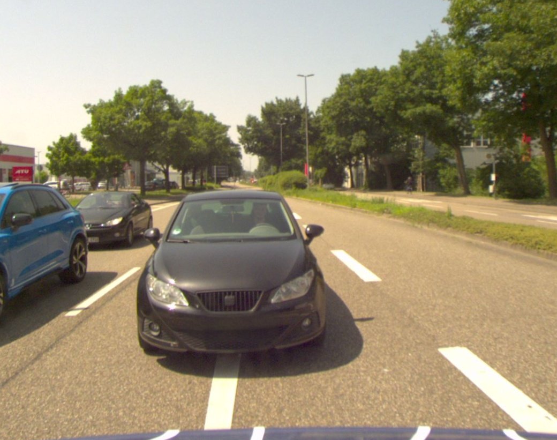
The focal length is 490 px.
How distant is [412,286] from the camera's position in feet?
24.6

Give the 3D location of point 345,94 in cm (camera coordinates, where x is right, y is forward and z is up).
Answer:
(836, 6110, 1605)

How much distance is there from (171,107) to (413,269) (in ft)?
125

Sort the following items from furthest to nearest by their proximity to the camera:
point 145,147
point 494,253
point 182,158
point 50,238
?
point 182,158, point 145,147, point 494,253, point 50,238

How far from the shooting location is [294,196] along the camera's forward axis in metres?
38.2

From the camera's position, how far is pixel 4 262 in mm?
5386

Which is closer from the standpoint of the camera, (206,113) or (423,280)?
(423,280)

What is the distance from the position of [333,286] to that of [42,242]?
4.21 m

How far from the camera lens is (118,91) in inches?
1612

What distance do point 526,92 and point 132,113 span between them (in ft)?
112

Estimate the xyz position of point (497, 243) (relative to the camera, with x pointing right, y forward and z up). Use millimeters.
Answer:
(4568, 10522, -455)

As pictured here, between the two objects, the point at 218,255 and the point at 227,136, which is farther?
the point at 227,136

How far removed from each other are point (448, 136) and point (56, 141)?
1707 inches

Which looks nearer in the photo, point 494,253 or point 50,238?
point 50,238

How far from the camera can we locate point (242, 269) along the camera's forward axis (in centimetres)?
433

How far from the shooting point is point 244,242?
5868 millimetres

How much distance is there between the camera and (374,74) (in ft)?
200

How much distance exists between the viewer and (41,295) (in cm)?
739

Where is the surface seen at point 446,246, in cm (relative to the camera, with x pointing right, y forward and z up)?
(381, 1137, -58)

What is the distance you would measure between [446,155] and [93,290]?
205 feet

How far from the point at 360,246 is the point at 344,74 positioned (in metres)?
56.7

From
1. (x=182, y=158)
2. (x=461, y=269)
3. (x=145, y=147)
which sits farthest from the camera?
(x=182, y=158)

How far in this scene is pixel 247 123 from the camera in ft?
256
